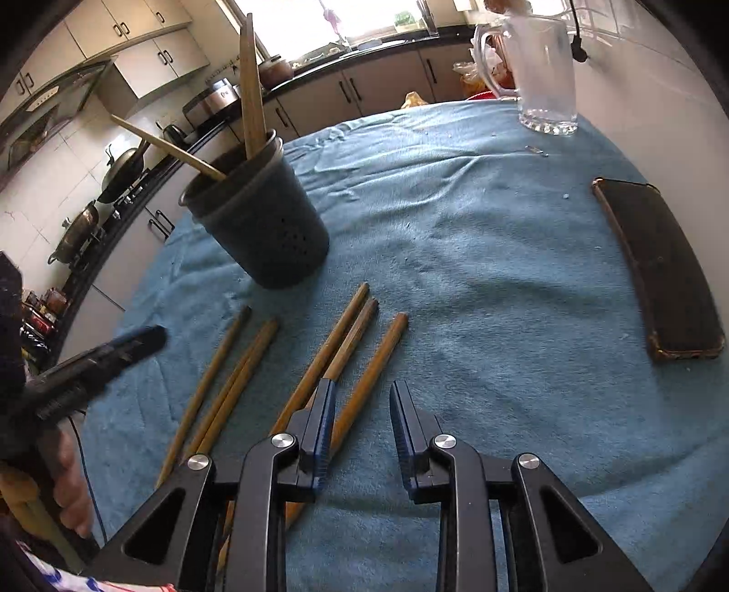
In terms of distance from the camera, by what margin does the point at x=396, y=98 exceed the point at x=154, y=309? Roughly 71.9 centimeters.
Depth reading at the point at x=395, y=472? Roughly 11.8 centimeters.
Does the camera see the point at x=306, y=454 from a shorter distance than the point at x=578, y=230? Yes.
Camera-to-point at x=365, y=275 range? Roughly 19.1 centimeters.
Please tell me the depth of the point at x=405, y=228 as seen from the camera. Roughly 20.2 centimeters.
